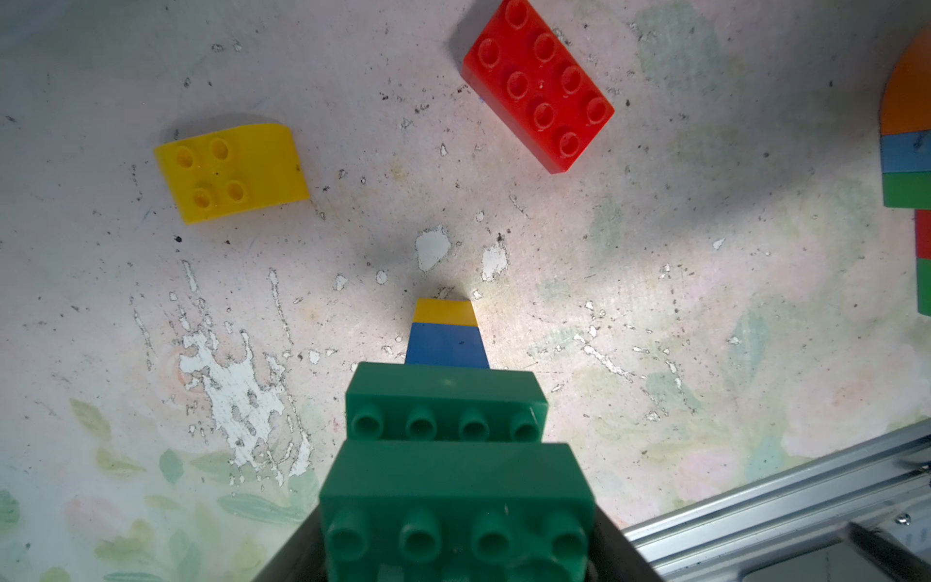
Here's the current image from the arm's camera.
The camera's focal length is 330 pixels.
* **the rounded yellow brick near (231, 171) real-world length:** 5.9 centimetres
